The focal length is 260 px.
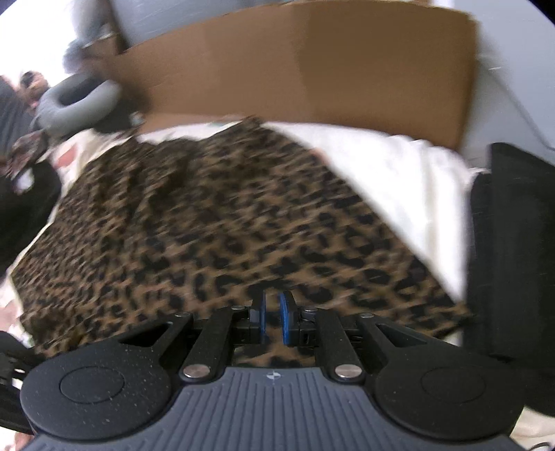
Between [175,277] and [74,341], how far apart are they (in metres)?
0.163

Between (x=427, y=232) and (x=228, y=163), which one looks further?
(x=228, y=163)

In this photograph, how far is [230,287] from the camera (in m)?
0.216

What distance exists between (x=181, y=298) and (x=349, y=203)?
18.8 cm

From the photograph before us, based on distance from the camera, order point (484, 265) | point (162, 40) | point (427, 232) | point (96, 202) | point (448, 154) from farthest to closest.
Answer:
1. point (162, 40)
2. point (96, 202)
3. point (448, 154)
4. point (427, 232)
5. point (484, 265)

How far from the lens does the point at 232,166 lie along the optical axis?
312 millimetres

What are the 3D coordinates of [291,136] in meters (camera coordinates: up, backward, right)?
(0.141, -0.349, 0.024)

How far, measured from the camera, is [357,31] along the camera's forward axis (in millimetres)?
218

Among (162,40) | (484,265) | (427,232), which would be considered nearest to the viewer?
(484,265)

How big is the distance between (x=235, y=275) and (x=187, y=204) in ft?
0.401

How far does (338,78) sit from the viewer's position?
294mm

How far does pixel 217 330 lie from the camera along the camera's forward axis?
0.241 feet

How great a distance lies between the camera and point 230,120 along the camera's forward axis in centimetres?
45.7

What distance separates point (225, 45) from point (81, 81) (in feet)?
1.801

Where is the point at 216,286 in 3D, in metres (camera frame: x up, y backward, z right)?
(-0.045, -0.217, -0.051)

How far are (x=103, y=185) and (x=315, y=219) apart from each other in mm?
337

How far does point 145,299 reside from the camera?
0.223 meters

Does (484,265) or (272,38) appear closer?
(484,265)

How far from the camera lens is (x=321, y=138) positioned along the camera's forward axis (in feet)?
1.110

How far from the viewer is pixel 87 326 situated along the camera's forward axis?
21.7 centimetres

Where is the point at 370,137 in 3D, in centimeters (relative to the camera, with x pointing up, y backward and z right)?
(13.3, -31.5, 13.1)

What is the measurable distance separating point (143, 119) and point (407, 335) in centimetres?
74.9
